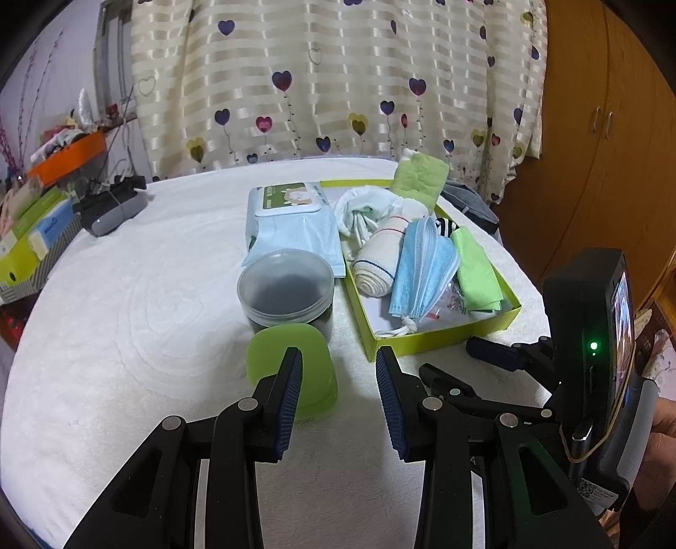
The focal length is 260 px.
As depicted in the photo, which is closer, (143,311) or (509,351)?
(509,351)

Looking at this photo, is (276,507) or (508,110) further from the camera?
(508,110)

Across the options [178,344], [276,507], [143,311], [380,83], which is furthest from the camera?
[380,83]

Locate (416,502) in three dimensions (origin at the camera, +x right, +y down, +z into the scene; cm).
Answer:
(5.2, 14.2, 12.1)

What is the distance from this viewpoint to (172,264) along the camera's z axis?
27.9 cm

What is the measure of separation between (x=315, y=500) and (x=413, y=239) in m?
0.210

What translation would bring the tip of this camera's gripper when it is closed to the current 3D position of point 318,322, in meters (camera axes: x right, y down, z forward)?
(-0.013, -0.011, 0.047)

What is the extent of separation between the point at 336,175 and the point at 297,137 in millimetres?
332

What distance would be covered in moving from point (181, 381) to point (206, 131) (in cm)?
64.4

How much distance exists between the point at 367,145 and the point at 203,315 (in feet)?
2.390

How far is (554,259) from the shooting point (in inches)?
28.39

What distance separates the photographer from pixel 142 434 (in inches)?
5.40

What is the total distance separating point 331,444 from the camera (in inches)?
6.04

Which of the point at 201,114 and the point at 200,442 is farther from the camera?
the point at 201,114

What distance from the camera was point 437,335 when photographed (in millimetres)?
191

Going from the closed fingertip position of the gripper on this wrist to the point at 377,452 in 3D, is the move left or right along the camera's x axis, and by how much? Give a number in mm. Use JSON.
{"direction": "right", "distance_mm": 28}

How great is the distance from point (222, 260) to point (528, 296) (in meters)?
0.373

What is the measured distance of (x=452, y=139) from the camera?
0.748 metres

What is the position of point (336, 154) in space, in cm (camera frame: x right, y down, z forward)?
(-0.2, -38.9, 69.7)

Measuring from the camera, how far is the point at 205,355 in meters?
0.197

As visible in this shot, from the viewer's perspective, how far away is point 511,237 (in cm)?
91.6

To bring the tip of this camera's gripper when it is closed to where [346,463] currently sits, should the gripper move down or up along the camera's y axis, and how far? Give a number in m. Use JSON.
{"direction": "down", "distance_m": 0.082}

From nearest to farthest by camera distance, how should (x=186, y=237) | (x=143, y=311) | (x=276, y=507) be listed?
(x=276, y=507) < (x=143, y=311) < (x=186, y=237)

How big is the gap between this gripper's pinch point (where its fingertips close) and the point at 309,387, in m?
0.023

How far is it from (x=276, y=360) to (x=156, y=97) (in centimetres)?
68.7

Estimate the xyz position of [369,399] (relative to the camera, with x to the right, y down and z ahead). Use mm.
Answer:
(23, 83, 178)

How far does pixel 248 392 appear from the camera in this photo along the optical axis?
0.585 ft
